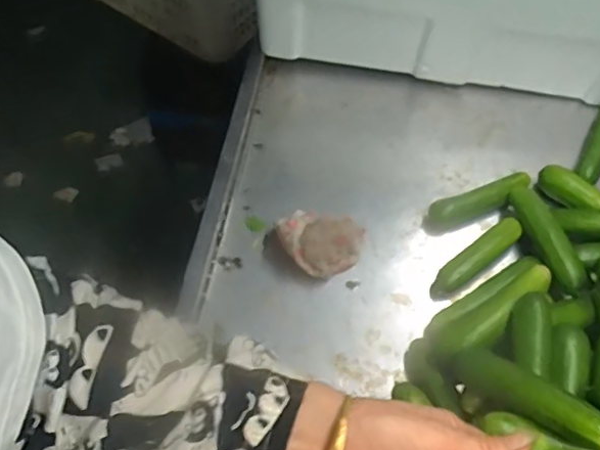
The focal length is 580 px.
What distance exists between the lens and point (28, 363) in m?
0.320

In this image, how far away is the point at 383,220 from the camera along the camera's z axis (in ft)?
2.066

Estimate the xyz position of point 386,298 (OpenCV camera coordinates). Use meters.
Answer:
(0.088, 0.074, 0.578)

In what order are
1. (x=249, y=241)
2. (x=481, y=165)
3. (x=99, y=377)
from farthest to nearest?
1. (x=481, y=165)
2. (x=249, y=241)
3. (x=99, y=377)

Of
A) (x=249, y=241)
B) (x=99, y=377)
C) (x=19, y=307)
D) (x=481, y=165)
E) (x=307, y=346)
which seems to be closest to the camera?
(x=19, y=307)

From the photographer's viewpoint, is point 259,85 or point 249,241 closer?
point 249,241

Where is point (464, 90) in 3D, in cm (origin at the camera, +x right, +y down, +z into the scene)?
(20.3, -16.5, 70.8)

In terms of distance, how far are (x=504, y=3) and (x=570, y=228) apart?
9.65 inches

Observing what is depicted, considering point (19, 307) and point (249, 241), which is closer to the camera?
point (19, 307)

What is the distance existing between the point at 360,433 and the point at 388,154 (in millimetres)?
422

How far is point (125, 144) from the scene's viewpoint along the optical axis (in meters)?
1.622

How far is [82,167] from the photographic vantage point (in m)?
1.542

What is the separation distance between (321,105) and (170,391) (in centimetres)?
45.0

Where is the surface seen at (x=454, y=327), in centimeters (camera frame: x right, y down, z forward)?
(13.9, 9.3, 51.2)

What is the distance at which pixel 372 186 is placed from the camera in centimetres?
66.3

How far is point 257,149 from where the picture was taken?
2.181ft

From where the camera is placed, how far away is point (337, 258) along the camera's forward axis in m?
0.565

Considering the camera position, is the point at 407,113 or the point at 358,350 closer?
the point at 358,350

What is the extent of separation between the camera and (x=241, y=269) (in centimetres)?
59.4

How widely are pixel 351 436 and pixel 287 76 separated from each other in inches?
19.38

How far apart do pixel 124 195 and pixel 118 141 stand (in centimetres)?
16.5

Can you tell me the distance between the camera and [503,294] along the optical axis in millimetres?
512

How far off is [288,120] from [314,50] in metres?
0.087
